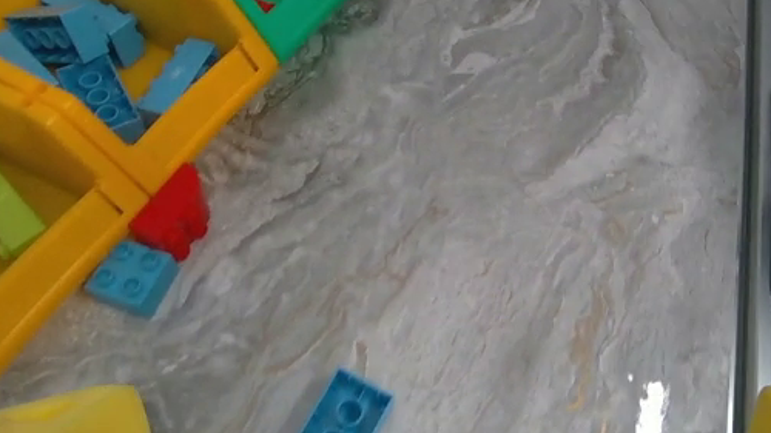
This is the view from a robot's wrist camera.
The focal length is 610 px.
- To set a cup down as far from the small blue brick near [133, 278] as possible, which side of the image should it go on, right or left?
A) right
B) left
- A)
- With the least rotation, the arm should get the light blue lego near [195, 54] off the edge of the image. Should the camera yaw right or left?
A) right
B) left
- A)
